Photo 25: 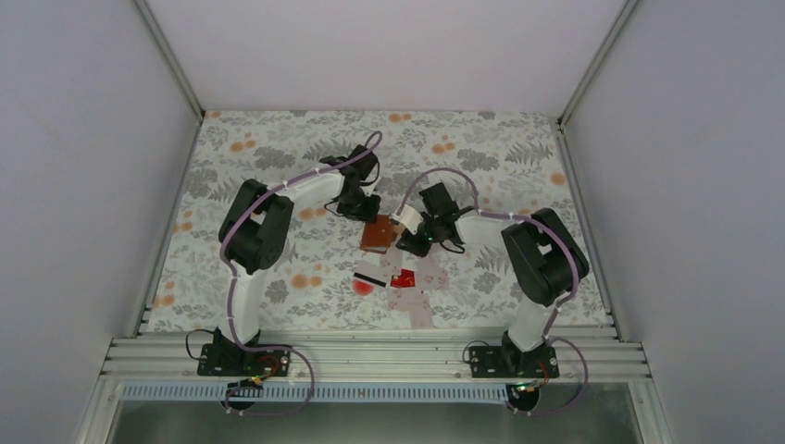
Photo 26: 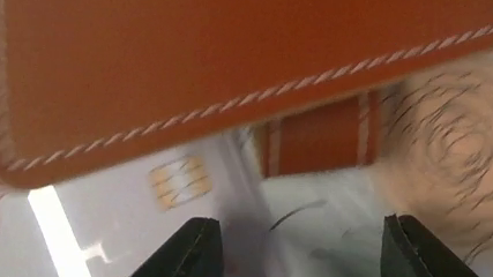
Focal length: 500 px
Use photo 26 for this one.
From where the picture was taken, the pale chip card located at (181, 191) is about 0.10 m away.
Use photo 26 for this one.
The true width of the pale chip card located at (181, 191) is 0.01 m.
